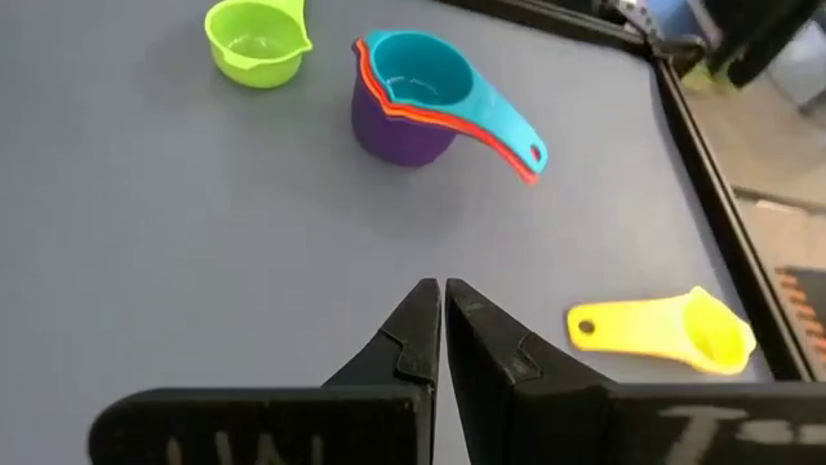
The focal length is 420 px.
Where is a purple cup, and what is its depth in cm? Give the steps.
Pixel: (405, 142)
Endpoints: (351, 102), (435, 157)
Apparent size = √((435 - 351)² + (157 - 102)²) = 100 px
True size ≈ 7.0 cm
Depth = focal length · true size / apparent size = 420 · 7.0 / 100 = 29.4 cm
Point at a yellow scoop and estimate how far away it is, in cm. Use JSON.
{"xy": [684, 328], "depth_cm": 28.2}
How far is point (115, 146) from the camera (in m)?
0.25
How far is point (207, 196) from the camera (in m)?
0.25
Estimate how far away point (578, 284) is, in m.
0.30
